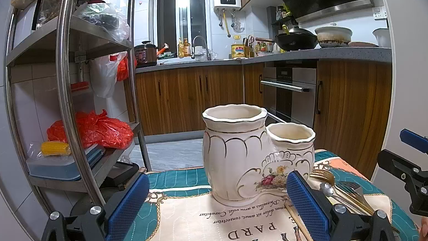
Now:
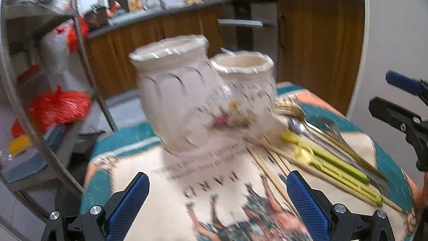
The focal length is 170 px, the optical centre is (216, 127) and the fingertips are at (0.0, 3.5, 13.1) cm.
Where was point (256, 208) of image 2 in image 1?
out of view
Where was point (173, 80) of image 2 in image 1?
[238, 142]
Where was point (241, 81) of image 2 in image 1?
[288, 149]
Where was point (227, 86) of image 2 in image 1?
[277, 153]
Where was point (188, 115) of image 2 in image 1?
[244, 173]
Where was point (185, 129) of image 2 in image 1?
[240, 183]
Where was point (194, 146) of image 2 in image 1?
[242, 198]
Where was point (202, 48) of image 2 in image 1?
[263, 119]
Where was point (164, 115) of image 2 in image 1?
[225, 170]
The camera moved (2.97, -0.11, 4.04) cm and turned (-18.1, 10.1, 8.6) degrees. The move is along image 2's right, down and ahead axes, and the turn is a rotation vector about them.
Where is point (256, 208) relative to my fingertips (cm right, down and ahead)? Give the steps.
Same point in image 1: out of view, so can't triangulate
Estimated depth ≈ 14.8 cm
Right of the camera ≈ 3.9 cm
Down from the camera ≈ 7.8 cm
From the fingertips = (right, down, depth) − fingertips = (3.9, 7.8, 14.8) − (0.0, 3.5, 13.1) = (3.9, 4.3, 1.7) cm
If I closed now, would that point be between the fingertips? no
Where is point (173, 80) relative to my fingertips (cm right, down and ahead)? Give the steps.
Same point in image 1: (238, 142)
Lens distortion: too large to triangulate
Estimated depth ≈ 14.7 cm
Right of the camera ≈ -3.9 cm
Down from the camera ≈ -4.3 cm
From the fingertips = (right, down, depth) − fingertips = (-3.9, -4.3, 14.7) − (0.0, 3.5, 13.1) = (-3.9, -7.8, 1.6) cm
If I closed now, would that point be between the fingertips? no
